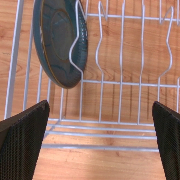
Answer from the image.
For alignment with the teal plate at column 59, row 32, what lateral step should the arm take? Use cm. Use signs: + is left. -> 5
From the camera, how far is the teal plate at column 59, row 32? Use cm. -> 22
